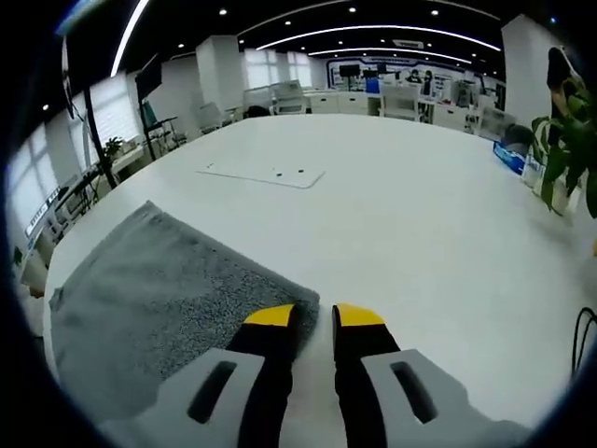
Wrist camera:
| depth of the surface at (225, 286) | 0.136 m |
| the surface at (234, 289) camera distance | 0.130 m |
| farther-by the surface at (295, 255) vs the surface at (445, 335) | 0.077 m |
| more distant of the surface at (199, 274) / the surface at (305, 73) | The surface at (305, 73) |
| direct distance the surface at (225, 286)–the surface at (199, 274) | 0.034 m |
| the surface at (187, 122) depth estimate | 3.643 m |
